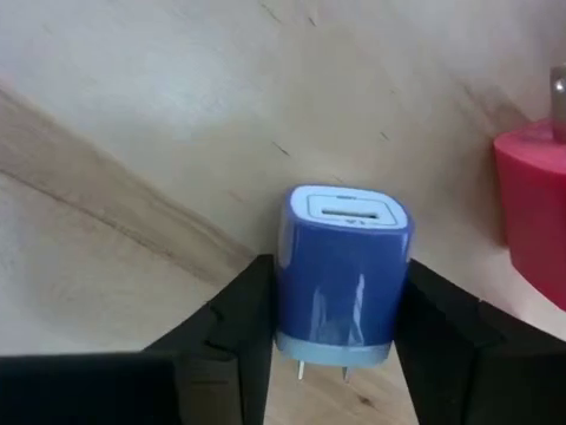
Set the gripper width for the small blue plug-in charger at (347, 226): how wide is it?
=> 27 millimeters
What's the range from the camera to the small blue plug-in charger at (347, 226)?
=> 79 millimeters
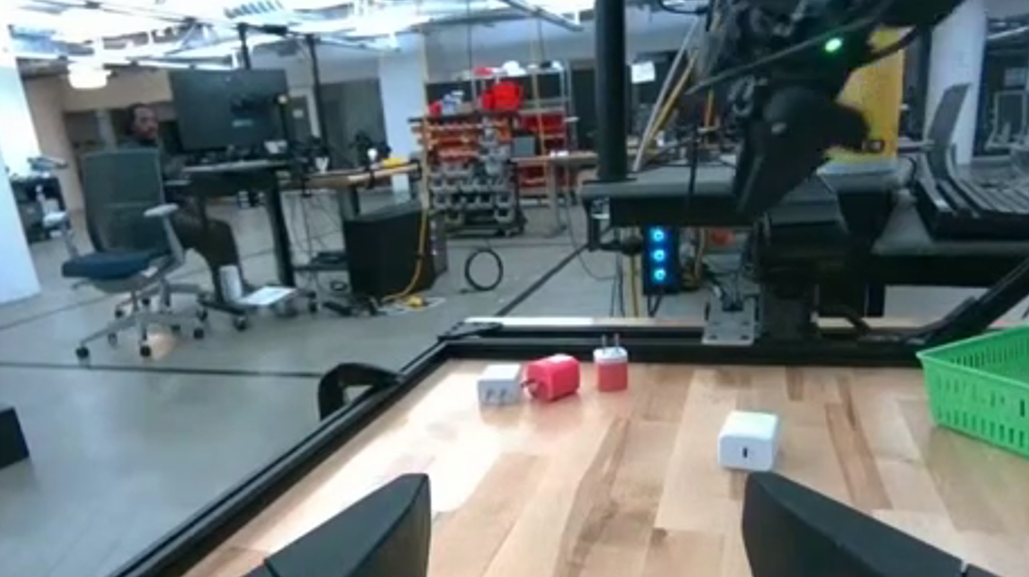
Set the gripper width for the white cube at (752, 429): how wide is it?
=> 38 millimeters
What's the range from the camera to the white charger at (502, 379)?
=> 679 millimeters
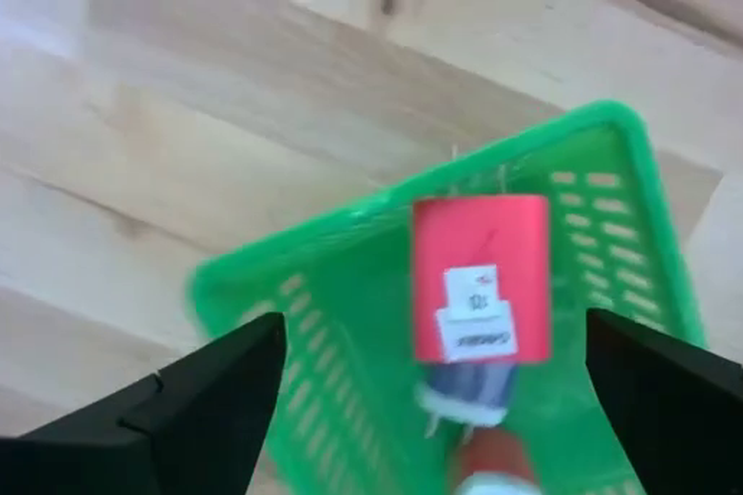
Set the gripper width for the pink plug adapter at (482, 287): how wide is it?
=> 32 millimeters
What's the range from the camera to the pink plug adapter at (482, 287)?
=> 108 millimeters
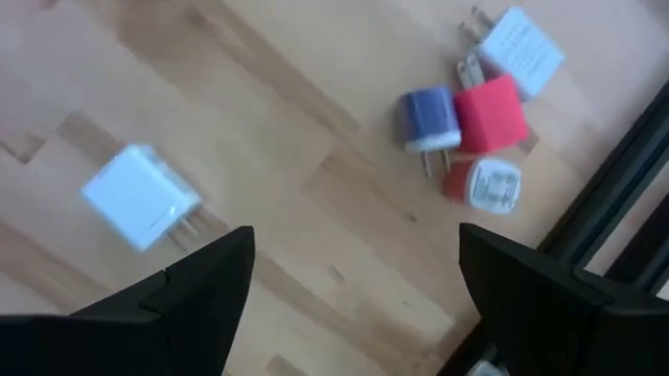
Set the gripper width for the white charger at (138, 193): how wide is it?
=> 46 millimeters
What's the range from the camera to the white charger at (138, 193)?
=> 174 millimeters
